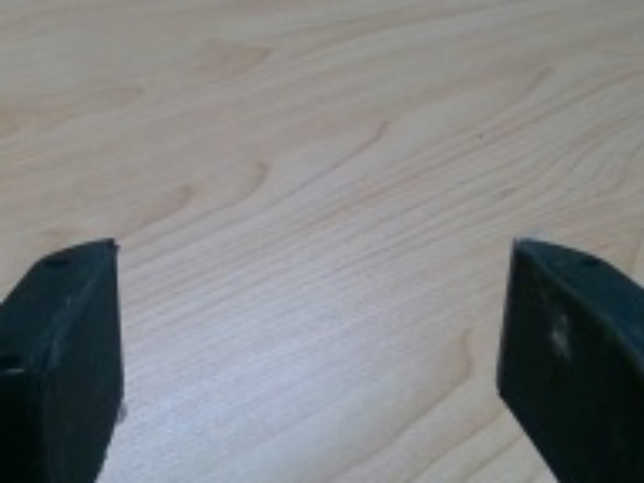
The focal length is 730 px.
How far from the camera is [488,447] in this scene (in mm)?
220

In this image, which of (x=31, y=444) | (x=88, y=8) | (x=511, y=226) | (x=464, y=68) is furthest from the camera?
(x=464, y=68)

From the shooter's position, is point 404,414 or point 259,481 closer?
point 259,481

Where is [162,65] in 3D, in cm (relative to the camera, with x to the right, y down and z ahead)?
(-6.8, -7.4, 30.3)

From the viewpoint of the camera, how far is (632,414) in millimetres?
75

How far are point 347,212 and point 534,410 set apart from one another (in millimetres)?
180

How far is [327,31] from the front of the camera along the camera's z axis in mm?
352

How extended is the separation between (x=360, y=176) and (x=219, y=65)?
0.081 metres

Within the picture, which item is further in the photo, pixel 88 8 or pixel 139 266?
pixel 88 8

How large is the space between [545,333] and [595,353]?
11 millimetres

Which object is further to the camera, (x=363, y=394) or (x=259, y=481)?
(x=363, y=394)

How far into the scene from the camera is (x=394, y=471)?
0.206 m

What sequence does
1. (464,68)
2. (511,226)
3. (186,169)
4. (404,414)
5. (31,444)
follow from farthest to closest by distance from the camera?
(464,68) → (511,226) → (186,169) → (404,414) → (31,444)

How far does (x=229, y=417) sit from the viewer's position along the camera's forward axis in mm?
203

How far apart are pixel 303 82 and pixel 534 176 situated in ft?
0.346

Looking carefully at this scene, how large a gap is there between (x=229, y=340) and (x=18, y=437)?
154mm

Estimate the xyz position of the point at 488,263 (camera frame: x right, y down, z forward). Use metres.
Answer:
(0.059, 0.008, 0.273)

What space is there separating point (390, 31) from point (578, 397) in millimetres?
306

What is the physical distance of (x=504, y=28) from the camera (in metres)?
0.397

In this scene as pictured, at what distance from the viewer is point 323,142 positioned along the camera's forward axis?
0.296 metres

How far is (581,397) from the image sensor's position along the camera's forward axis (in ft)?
0.277

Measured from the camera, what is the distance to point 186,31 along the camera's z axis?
1.060 feet

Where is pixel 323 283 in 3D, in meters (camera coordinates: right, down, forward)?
(0.000, 0.014, 0.246)
